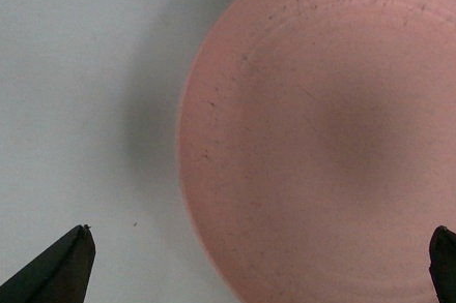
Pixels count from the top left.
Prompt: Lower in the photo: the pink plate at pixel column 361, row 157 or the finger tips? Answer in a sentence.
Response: The finger tips are lower in the photo.

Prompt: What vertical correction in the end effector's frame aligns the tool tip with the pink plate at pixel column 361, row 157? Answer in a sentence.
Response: The TCP, moving up or down in gripper coordinates to center on the pink plate at pixel column 361, row 157, needs to go 54 millimeters down.

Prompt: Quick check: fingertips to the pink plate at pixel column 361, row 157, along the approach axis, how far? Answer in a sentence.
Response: The gripper's remaining advance to be level with the pink plate at pixel column 361, row 157 is 119 millimeters.

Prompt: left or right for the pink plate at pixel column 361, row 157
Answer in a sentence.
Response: To grasp the pink plate at pixel column 361, row 157, the jaws have to slide right.

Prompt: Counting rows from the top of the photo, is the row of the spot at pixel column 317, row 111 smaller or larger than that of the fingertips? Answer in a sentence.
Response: The row number is smaller for the spot at pixel column 317, row 111.

